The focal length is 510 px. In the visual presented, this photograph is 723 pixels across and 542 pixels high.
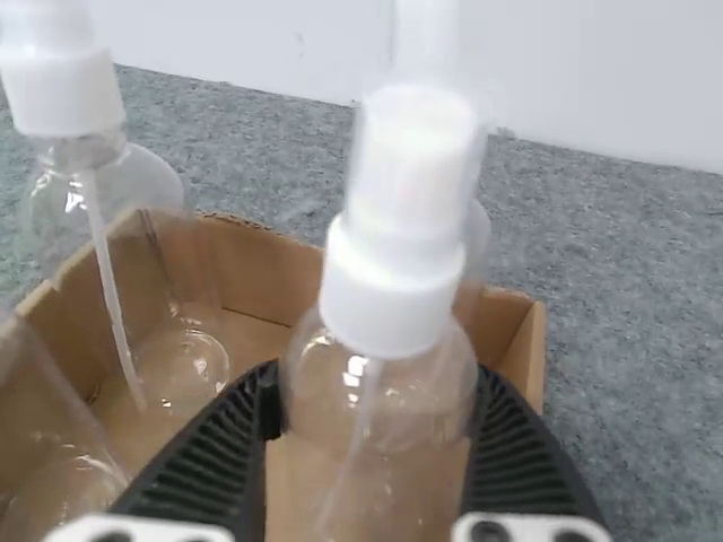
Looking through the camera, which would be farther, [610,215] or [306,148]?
[306,148]

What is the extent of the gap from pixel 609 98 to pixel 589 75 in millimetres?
23

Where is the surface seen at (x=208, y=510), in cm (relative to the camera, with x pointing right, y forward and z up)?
(-2.7, 8.3, -3.9)

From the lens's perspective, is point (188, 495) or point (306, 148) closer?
point (188, 495)

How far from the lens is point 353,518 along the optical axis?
13.6 centimetres

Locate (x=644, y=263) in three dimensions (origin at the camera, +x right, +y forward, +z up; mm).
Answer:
(156, 293, 5)

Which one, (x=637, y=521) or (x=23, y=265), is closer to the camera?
(x=637, y=521)

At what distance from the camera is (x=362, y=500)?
13.2 cm

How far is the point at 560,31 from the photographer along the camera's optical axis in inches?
13.05

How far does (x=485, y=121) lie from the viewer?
1.281ft

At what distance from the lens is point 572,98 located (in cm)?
36.1

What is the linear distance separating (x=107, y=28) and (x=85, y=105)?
338mm

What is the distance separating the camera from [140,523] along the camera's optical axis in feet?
0.255

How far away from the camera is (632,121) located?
362mm

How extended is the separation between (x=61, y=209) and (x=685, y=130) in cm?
38.0

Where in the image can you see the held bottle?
[390,282]

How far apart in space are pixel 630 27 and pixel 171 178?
0.985ft

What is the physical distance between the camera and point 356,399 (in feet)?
0.369
